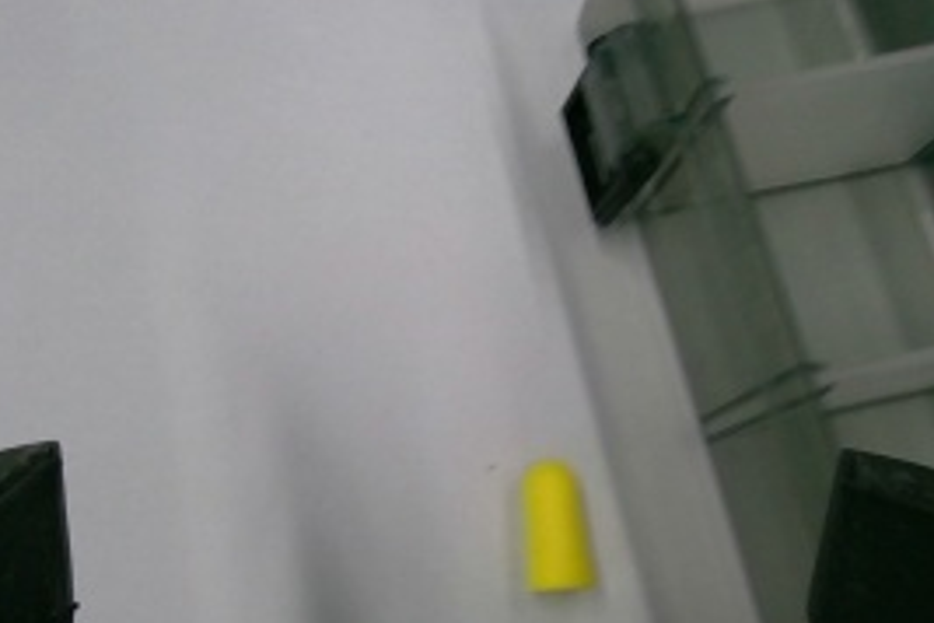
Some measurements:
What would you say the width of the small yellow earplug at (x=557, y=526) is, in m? 0.01 meters
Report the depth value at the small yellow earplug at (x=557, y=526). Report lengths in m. 0.14 meters
